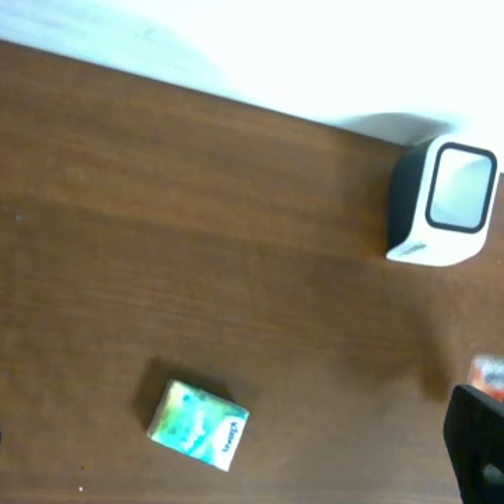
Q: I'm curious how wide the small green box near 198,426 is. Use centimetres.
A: ~5.3 cm
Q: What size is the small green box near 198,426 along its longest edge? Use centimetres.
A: ~7.7 cm
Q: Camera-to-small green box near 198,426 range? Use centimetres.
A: ~38.8 cm
